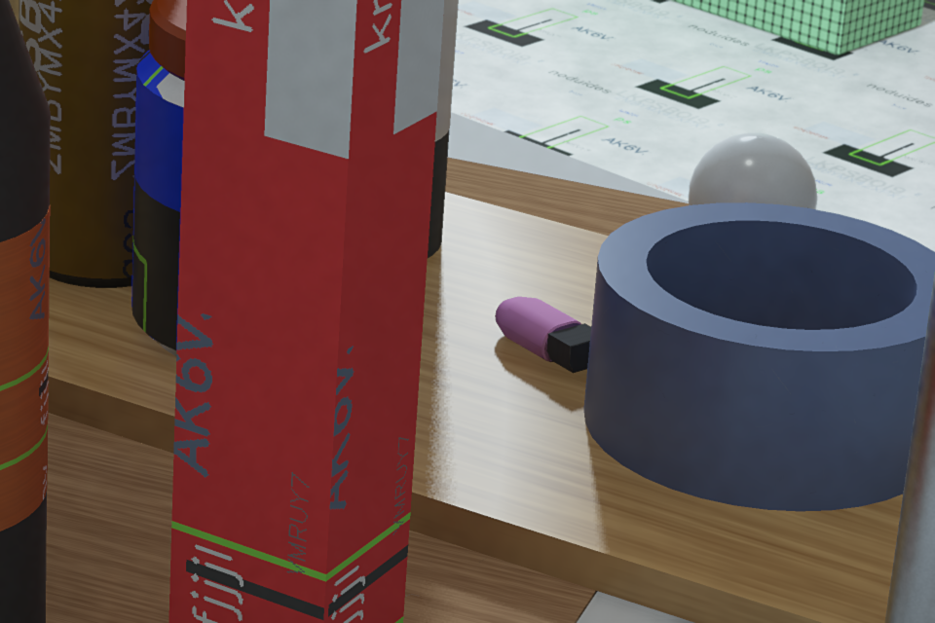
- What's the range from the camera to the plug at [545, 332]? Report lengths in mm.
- Around 882 millimetres
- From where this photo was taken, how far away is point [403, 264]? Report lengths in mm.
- Around 692 millimetres
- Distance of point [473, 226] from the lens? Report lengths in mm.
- Around 979 millimetres
